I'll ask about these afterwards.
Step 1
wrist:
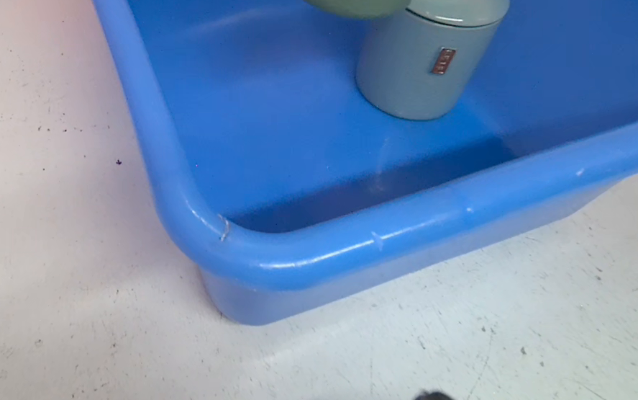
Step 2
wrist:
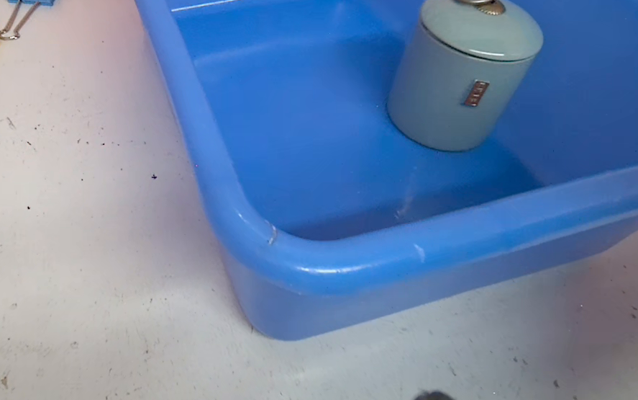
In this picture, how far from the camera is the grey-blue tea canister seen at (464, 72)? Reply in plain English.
The camera is 360 mm from the grey-blue tea canister seen at (464, 72).
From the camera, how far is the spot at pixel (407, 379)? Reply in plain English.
Roughly 298 mm.
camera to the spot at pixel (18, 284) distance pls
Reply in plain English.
Approximately 268 mm.
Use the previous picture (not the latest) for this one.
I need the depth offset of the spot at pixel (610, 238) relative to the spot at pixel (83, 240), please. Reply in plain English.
The spot at pixel (610, 238) is 91 mm farther back.
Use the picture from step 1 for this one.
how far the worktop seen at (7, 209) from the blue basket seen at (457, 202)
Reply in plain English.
It comes to 263 mm.
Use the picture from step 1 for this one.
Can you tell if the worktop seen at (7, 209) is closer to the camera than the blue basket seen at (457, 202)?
nope
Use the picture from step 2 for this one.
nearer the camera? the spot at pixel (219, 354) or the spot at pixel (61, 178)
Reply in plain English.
The spot at pixel (219, 354) is nearer the lens.
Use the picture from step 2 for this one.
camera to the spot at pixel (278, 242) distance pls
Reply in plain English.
Around 178 mm.
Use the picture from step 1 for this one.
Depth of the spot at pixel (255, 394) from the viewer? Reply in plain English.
Approximately 262 mm.
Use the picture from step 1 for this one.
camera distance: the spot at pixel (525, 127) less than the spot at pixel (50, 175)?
nope
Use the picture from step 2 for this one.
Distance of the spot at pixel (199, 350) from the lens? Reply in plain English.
It's about 275 mm away.
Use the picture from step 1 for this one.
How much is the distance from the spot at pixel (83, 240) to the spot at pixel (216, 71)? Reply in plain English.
Approximately 177 mm.
